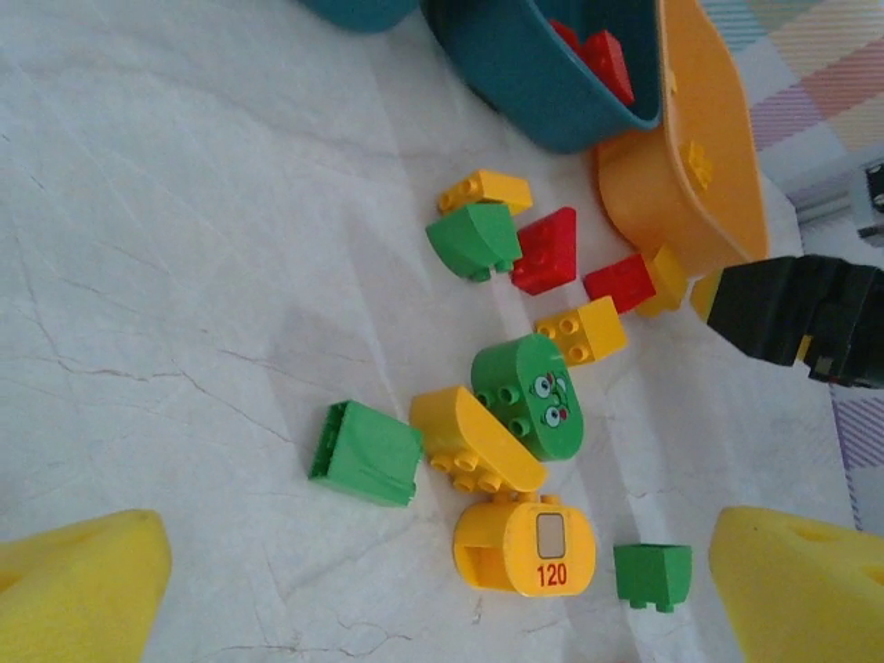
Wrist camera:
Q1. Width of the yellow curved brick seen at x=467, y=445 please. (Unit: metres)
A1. 0.032 metres

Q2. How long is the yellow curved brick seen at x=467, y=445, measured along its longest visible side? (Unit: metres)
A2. 0.057 metres

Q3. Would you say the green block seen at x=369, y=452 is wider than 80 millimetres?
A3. no

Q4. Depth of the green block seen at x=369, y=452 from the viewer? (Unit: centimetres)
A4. 20.9 centimetres

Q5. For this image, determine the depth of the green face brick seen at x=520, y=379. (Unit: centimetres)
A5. 25.2 centimetres

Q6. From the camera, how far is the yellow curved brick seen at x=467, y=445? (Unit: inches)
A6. 8.8 inches

